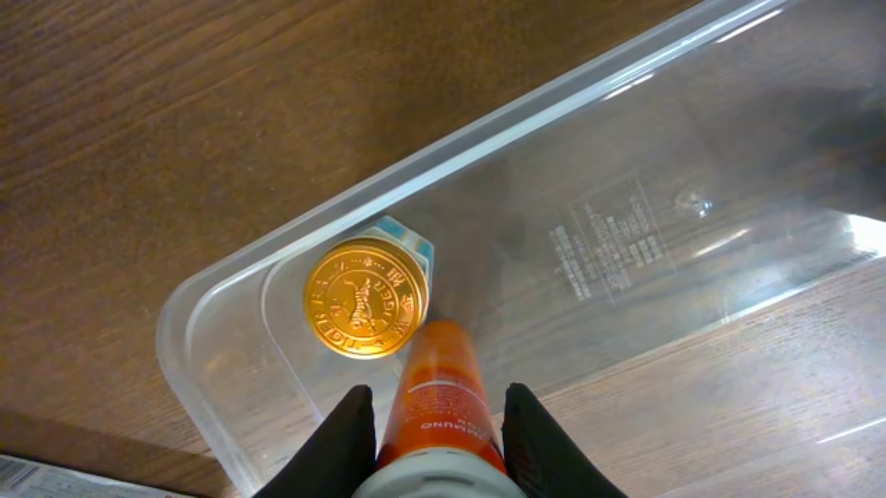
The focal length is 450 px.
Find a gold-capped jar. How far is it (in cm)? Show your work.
Position in the image: (364, 298)
Edges: (325, 253), (418, 325)
Span in the image = sqrt((418 - 325)^2 + (325 - 253)^2) = 118 px
Actual span: about 3.8 cm
Depth = focal length * actual span / span in the image = 450 * 3.8 / 118 = 14.5 cm
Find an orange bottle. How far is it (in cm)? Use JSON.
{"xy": [440, 363], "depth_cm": 12.3}
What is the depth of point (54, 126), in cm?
19.1
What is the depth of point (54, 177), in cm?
19.6
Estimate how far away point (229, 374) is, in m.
0.214
